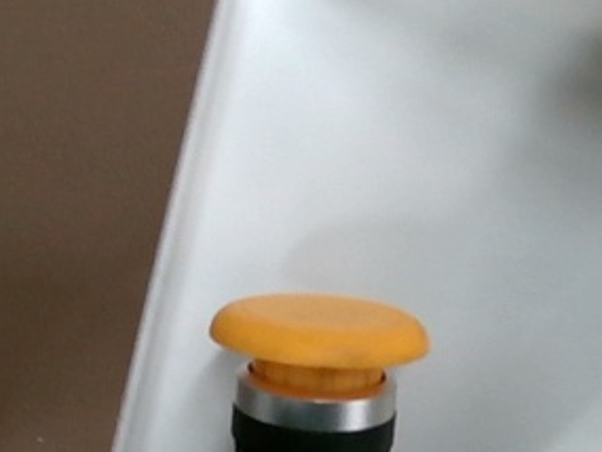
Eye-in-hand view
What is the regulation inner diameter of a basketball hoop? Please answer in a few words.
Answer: Approximately 45 centimetres (18 inches).
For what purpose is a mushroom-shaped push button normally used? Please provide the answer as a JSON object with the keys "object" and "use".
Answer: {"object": "mushroom-shaped push button", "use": "pressed by hand to operate a switch, such as one that starts or stops a machine"}
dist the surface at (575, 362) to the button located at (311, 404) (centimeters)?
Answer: 11.0
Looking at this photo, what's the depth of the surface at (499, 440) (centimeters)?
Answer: 22.2
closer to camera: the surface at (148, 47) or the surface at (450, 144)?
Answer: surface at (450, 144)
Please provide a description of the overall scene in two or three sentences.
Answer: An orange, mushroom-shaped push button with a silver collar and a black lower section appears near the bottom of the view. Behind it is a plain, pale surface with soft shadows, and a brown area lies beyond its edge on the left.
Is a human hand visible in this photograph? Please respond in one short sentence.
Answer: No, there is no human hand visible in the photograph.
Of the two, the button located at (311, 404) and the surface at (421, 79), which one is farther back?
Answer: surface at (421, 79)
